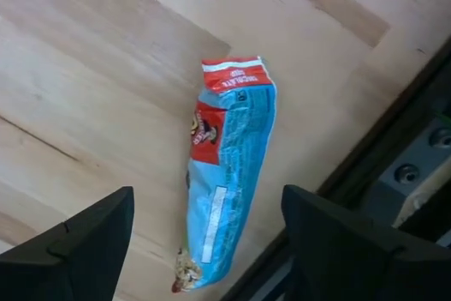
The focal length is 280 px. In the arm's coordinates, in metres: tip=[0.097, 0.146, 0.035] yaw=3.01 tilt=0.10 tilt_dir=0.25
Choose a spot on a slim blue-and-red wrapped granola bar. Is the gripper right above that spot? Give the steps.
Slim blue-and-red wrapped granola bar: pixel (226, 167)
Where the gripper would land: (215, 172)
Error right in the image: about 0.005 m
Error up in the image: about 0.003 m
Image right, in the arm's axes = (cos(yaw), sin(yaw)) = (cos(3.01), sin(3.01)) = (-0.991, 0.131)
Image up, in the arm's axes = (-sin(yaw), cos(yaw)) = (-0.131, -0.991)
Move = error right * image right + error up * image up = 0.005 * (-0.991, 0.131) + 0.003 * (-0.131, -0.991) = (-0.005, -0.002) m
Target = tip + move = (0.097, 0.146) + (-0.005, -0.002) = (0.092, 0.144) m
Distance to move = sqrt((-0.005)^2 + (-0.002)^2) = 0.005 m
Lined up (within 0.02 m)? 0.005 < 0.02, so yes
